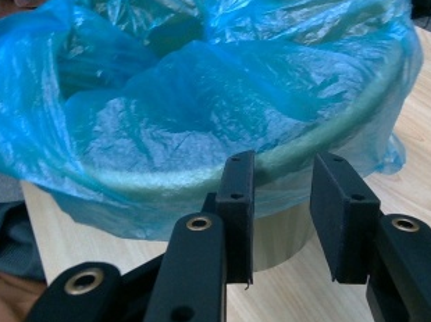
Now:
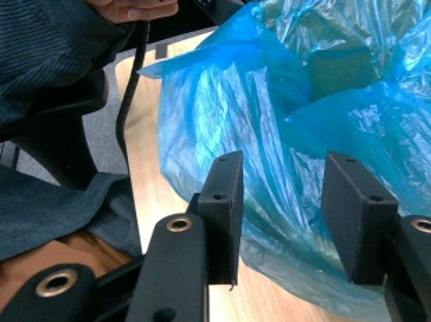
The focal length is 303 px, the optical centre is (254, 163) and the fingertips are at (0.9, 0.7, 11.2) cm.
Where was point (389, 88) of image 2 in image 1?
[197, 45]
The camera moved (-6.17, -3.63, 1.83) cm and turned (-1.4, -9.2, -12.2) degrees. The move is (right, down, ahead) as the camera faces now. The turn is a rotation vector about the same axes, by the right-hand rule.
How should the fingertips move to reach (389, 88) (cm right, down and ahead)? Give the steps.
Match in image 1: (197, 45)
Lens distortion: small
With the camera's turn undone = (197, 45) rotated by (1.4, 9.2, 12.2) degrees = (272, 33)
Parallax in x = 272 - 389 = -117 px
Pixels from centre = 272 - 254 = 18 px
Depth = (focal length * move right - pixels from centre * move ahead) / parallax = (303 * (-6.17) - 18 * 1.83) / (-117) = (-1869.51 - 32.94) / (-117) = -1902.45 / (-117) = 16.3 cm
Right of the camera = (x - centre x) * depth / focal length = (389 - 254) * 16.3 / 303 = 7.3 cm
Down from the camera = (y - centre y) * depth / focal length = (88 - 163) * 16.3 / 303 = -4.0 cm
From the fingertips = (right, down, depth) - fingertips = (7.3, -4.0, 16.3) - (0.9, 0.7, 11.2) = (6.4, -4.7, 5.1) cm
Is that point where the fingertips would close? no
